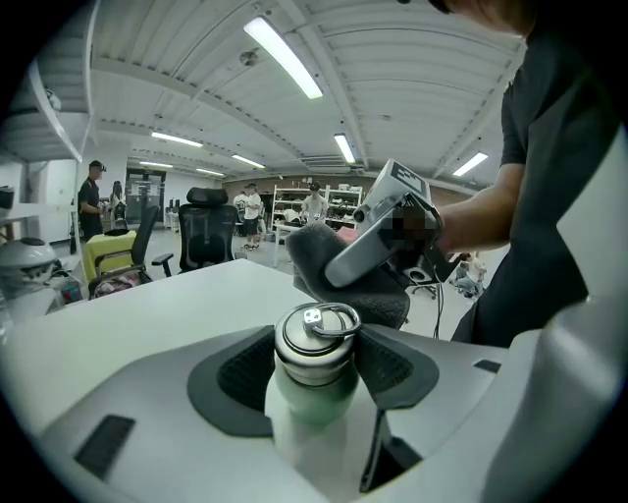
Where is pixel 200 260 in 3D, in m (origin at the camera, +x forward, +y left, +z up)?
(1.133, 0.996, -0.071)

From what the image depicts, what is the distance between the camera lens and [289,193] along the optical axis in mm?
4621

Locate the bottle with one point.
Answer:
[312, 398]

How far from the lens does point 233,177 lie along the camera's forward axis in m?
4.819

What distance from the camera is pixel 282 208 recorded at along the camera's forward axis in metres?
4.713

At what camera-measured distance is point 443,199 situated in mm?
3390

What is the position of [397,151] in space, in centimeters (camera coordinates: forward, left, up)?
(288.8, -203.9, 243.9)

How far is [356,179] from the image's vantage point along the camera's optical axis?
4.245 m

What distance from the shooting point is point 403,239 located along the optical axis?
135mm

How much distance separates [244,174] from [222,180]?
0.961 metres

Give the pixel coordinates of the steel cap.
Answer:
(314,339)

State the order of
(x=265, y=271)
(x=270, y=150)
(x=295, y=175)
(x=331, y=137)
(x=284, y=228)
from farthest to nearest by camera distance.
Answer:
(x=295, y=175) → (x=270, y=150) → (x=331, y=137) → (x=284, y=228) → (x=265, y=271)

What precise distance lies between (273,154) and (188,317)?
5127 mm

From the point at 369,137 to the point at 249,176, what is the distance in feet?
13.559

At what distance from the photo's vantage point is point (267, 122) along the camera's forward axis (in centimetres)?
244.6

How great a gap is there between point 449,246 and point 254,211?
3733 millimetres

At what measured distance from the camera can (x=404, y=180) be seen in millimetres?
146

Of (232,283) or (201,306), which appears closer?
(201,306)

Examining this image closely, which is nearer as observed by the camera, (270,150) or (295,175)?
(270,150)
